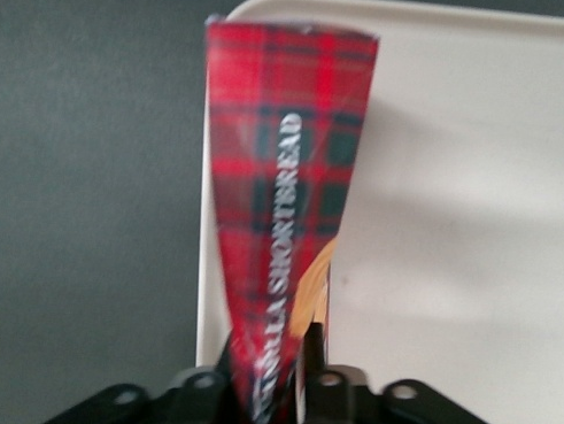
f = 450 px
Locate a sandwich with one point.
Sandwich not visible
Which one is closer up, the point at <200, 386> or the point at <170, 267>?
The point at <200, 386>
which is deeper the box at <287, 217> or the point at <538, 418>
The point at <538, 418>
